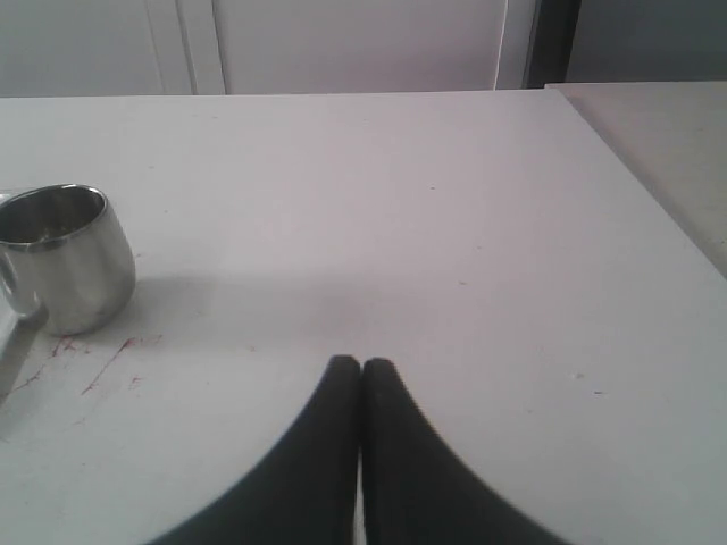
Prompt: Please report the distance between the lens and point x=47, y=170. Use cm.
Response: 57.4 cm.

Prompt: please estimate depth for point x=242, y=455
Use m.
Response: 0.300 m.

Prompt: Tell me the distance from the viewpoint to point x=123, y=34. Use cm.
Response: 100.8 cm.

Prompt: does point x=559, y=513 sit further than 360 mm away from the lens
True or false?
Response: False.

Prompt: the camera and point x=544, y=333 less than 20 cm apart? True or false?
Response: False.

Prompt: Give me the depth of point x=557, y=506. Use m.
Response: 0.271 m.

